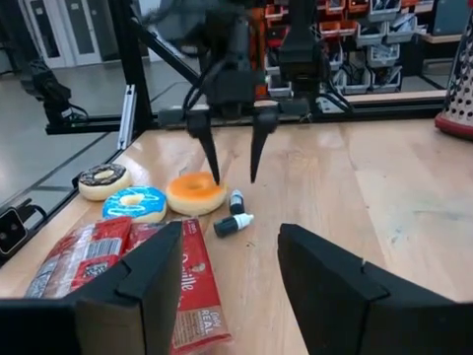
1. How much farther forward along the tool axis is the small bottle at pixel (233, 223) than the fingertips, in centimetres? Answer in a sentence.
Only counting the approach direction, the small bottle at pixel (233, 223) is forward of the fingertip plane by 23.0 centimetres.
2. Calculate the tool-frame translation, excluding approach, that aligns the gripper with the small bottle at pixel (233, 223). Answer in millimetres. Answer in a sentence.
In the gripper's own frame, pointing the fingers straight at the small bottle at pixel (233, 223) calls for a shift of 28 millimetres to the right and 120 millimetres down.
